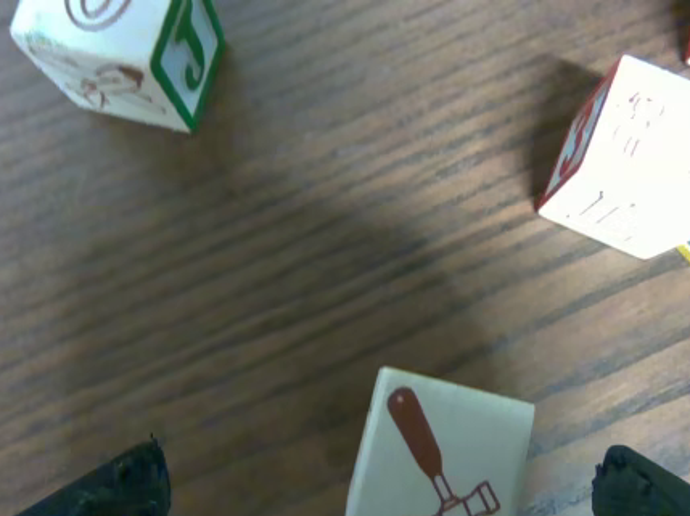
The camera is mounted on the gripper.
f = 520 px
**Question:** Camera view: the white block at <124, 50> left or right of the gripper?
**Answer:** Left, as far as I can tell.

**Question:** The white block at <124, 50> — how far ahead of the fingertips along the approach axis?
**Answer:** Close to 4.9 centimetres.

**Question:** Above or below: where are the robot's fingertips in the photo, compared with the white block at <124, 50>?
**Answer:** The robot's fingertips appear below the white block at <124, 50> in the photo.

